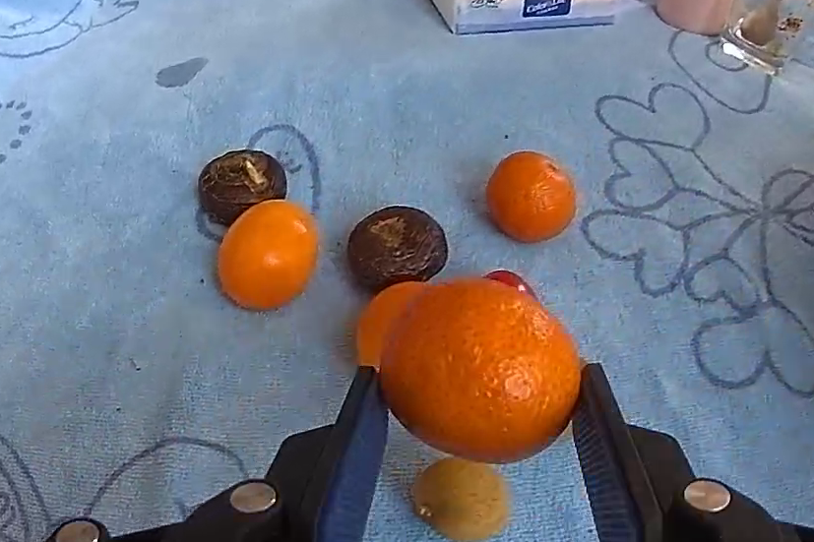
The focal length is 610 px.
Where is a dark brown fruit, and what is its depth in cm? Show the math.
Pixel: (395, 246)
Endpoints: (348, 257), (444, 234)
Size in the image = sqrt((444 - 348)^2 + (257 - 234)^2) = 99 px
True size ≈ 3.8 cm
Distance = focal length * true size / size in the image = 610 * 3.8 / 99 = 23.4 cm
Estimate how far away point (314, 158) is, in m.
0.29
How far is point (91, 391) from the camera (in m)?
0.19
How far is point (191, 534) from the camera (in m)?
0.07
